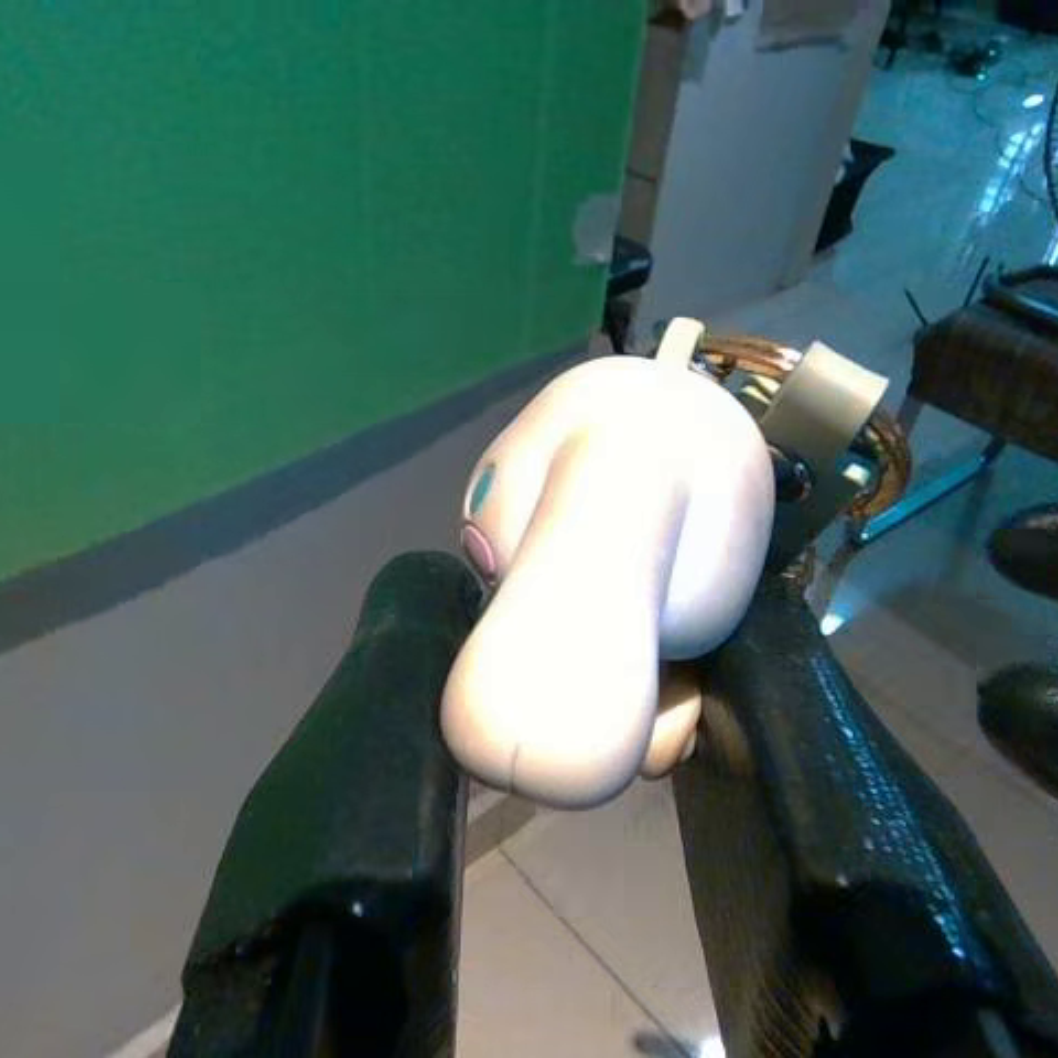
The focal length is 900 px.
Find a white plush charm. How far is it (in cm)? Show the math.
Location: (618, 505)
Endpoints: (464, 510), (747, 604)
Size in the image = sqrt((747 - 464)^2 + (604 - 510)^2) = 298 px
Physical size ≈ 2.7 cm
Distance from the camera = focal length * physical size / size in the image = 900 * 2.7 / 298 = 8.2 cm
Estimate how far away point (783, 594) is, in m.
0.085
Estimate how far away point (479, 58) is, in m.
0.431
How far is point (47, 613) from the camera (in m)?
0.456
